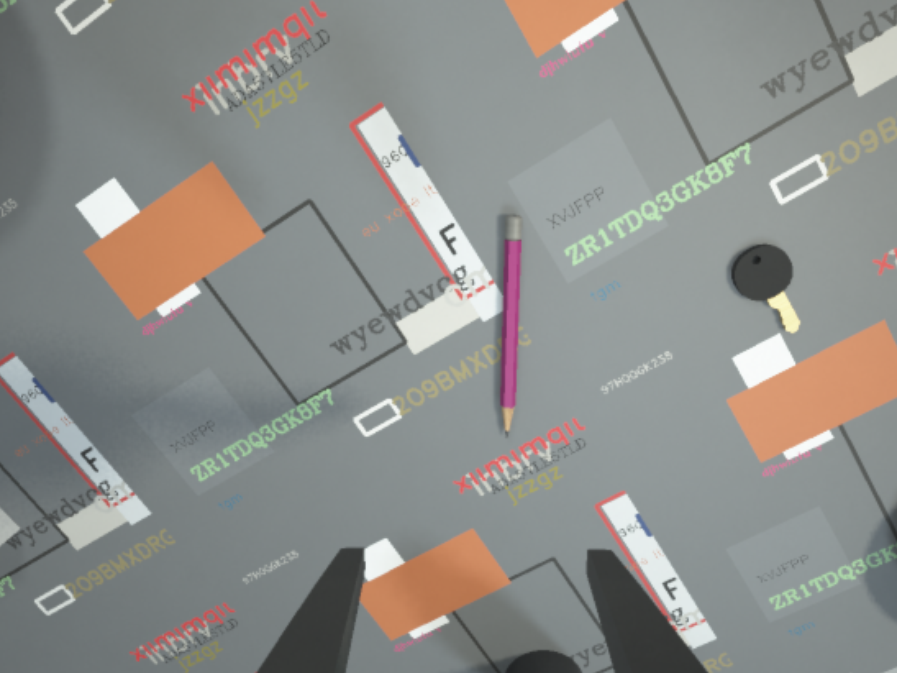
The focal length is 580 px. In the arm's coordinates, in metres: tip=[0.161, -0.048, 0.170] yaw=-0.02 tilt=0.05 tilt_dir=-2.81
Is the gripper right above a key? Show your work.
Key: pixel (766, 279)
Going straight down, the gripper lands at: (478, 379)
Offset right in the picture ≈ 0.126 m
Offset up in the picture ≈ 0.053 m
Picture right, in the arm's axes = (cos(yaw), sin(yaw)) = (cos(-0.02), sin(-0.02)) = (1.000, -0.020)
Picture up, in the arm's axes = (-sin(yaw), cos(yaw)) = (0.020, 1.000)
Move = offset right * picture right + offset up * picture up = 0.126 * (1.000, -0.020) + 0.053 * (0.020, 1.000) = (0.127, 0.050) m
Goal = tip + move = (0.161, -0.048) + (0.127, 0.050) = (0.288, 0.002) m
Length of the move = sqrt(0.127^2 + 0.050^2) = 0.136 m
Lined up (within 0.02 m)? 0.136 >= 0.02, so no
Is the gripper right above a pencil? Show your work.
Pencil: pixel (510, 317)
Going straight down, the gripper lands at: (478, 379)
Offset right in the picture ≈ 0.014 m
Offset up in the picture ≈ 0.033 m
Picture right, in the arm's axes = (cos(yaw), sin(yaw)) = (cos(-0.02), sin(-0.02)) = (1.000, -0.020)
Picture up, in the arm's axes = (-sin(yaw), cos(yaw)) = (0.020, 1.000)
Move = offset right * picture right + offset up * picture up = 0.014 * (1.000, -0.020) + 0.033 * (0.020, 1.000) = (0.015, 0.033) m
Goal = tip + move = (0.161, -0.048) + (0.015, 0.033) = (0.176, -0.015) m
Length of the move = sqrt(0.015^2 + 0.033^2) = 0.036 m
Lined up (within 0.02 m)? 0.036 >= 0.02, so no
